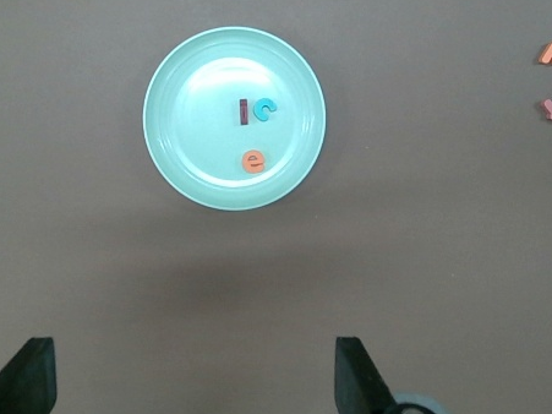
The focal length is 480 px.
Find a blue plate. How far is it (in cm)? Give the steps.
Location: (202, 129)
Endpoints: (234, 27), (234, 210)
Size in the image = 210 - 27 = 183 px
Physical size: about 19.7 cm
Distance from the camera = focal length * physical size / size in the image = 480 * 19.7 / 183 = 51.7 cm
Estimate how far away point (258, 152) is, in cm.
53.3
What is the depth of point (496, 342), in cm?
56.7
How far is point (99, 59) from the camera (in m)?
0.53
